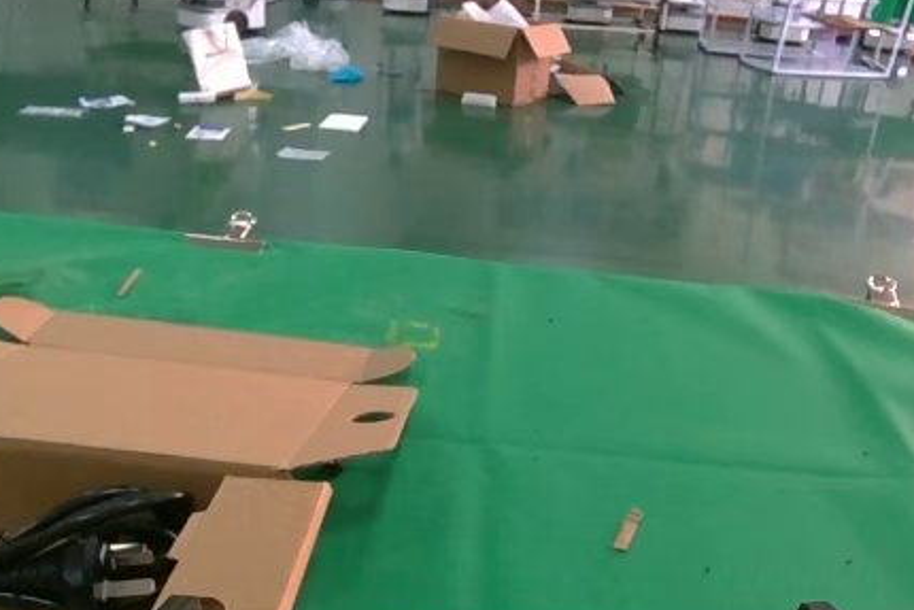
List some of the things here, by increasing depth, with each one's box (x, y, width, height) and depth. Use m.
metal binder clip: [185, 210, 79, 41]; 0.793 m
white paper sheet: [319, 113, 49, 21]; 3.711 m
open cardboard box: [431, 17, 139, 89]; 3.988 m
clear plastic bag: [242, 21, 109, 51]; 4.724 m

